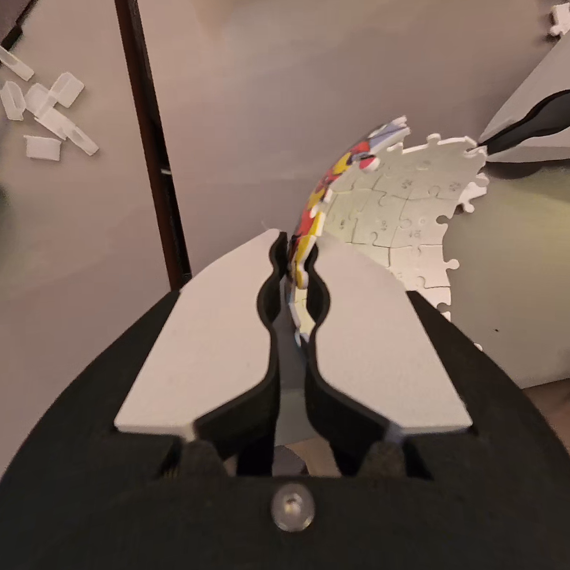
From the camera, how far is the partly built puzzle ball shell at <398, 212>? A rough figure will do.
Answer: About 181 mm.
From the camera, how far is the grey table at <284, 43>? A rough figure will do.
Answer: About 185 mm.
From the camera, how far is point <184, 6>? A rough figure will do.
Answer: About 180 mm.
From the camera, how far is point <345, 404>? A rough figure will do.
Answer: About 68 mm.
From the camera, how far is point <73, 208>? A rough figure will do.
Answer: About 197 mm.
